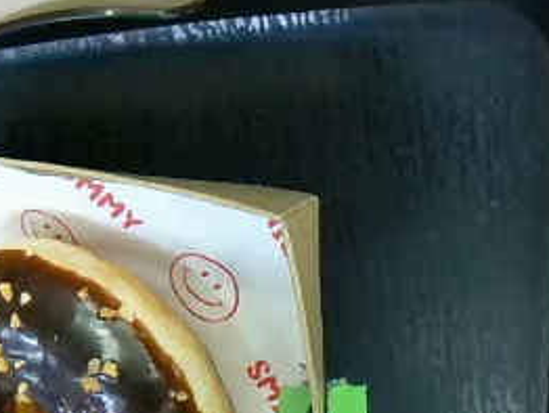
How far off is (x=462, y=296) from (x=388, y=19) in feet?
0.253

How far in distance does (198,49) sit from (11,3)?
0.168 feet

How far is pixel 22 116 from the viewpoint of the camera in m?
0.198

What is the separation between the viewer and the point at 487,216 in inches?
7.53

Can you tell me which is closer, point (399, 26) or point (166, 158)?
point (399, 26)

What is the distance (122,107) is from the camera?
19.3cm

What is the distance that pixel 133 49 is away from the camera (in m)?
0.187

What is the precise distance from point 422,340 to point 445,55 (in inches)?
3.15

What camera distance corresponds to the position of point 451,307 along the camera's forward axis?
0.203m

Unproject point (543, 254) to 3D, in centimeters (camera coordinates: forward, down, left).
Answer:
(19.3, 1.3, -7.1)

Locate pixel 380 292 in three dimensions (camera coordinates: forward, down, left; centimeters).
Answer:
(20.4, 2.3, -2.9)

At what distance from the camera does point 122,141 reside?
197 millimetres

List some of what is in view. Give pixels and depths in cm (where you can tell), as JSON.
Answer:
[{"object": "dark chocolate donut", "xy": [45, 409]}, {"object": "paper-lined brown cardboard box", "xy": [185, 256], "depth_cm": 15.1}]

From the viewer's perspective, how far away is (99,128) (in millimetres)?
196

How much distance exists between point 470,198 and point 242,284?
0.233 ft

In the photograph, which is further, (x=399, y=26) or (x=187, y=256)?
(x=399, y=26)

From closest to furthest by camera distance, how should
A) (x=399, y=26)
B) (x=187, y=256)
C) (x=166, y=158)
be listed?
(x=187, y=256), (x=399, y=26), (x=166, y=158)

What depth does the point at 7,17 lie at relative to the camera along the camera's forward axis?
18.7cm
